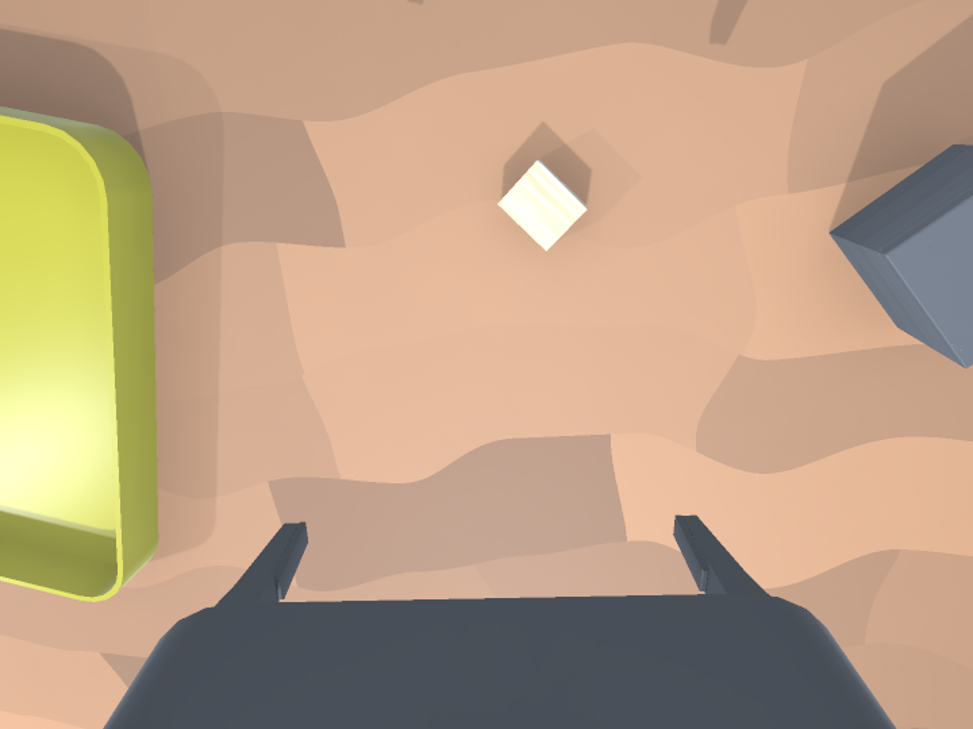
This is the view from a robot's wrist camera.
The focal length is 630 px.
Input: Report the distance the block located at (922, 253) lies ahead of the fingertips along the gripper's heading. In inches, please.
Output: Approximately 2.2 in
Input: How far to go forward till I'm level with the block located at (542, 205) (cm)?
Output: Approximately 10.9 cm
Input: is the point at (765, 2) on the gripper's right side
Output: Yes
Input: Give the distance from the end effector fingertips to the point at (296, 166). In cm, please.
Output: Approximately 17.8 cm
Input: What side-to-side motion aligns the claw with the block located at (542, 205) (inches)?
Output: Right by 0.8 in
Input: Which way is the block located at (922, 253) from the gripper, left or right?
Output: Right
